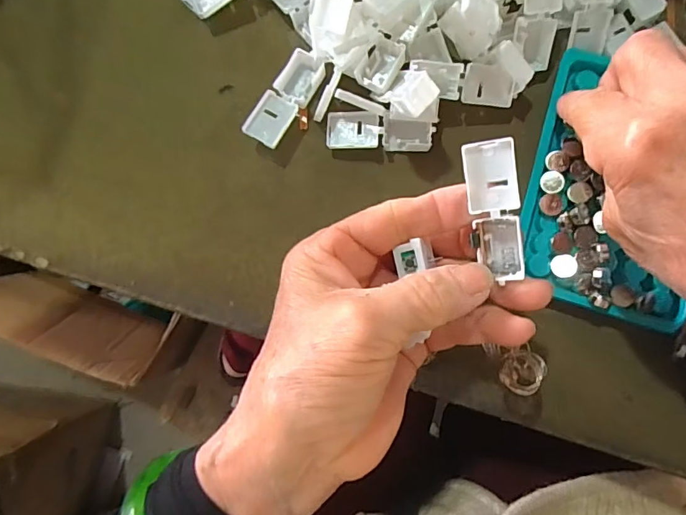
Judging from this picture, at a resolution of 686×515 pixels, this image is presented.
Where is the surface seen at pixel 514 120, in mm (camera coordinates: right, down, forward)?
(94, -75, 254)

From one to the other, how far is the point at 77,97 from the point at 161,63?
0.051 metres

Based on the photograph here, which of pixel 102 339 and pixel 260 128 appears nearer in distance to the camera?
pixel 260 128

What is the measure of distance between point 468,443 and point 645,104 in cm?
30.9

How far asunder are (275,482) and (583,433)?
0.529ft

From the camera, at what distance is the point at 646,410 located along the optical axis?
0.237 m

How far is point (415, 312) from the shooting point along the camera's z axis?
16.5 centimetres

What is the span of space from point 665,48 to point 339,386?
0.178 m

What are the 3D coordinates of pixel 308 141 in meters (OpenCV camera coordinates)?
(-0.019, -0.064, 0.257)

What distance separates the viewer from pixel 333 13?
0.228m

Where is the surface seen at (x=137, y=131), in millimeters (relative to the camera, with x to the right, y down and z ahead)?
(-113, -69, 260)

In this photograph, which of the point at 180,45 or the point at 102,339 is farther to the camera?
the point at 102,339

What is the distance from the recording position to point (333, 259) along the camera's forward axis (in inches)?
7.33

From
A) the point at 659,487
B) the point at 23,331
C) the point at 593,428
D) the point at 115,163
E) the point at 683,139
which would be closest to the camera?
the point at 683,139

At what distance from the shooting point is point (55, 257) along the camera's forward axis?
25.4 centimetres

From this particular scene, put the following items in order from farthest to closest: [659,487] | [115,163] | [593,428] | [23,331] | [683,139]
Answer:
[23,331] → [659,487] → [115,163] → [593,428] → [683,139]

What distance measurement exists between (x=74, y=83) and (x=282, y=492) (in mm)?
243

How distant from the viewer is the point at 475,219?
0.185 meters

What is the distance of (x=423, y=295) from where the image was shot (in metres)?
0.168

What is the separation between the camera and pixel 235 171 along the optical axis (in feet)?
0.837

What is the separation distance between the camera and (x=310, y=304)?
174mm

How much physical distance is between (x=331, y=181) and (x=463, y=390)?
130mm

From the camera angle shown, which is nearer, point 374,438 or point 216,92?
point 374,438
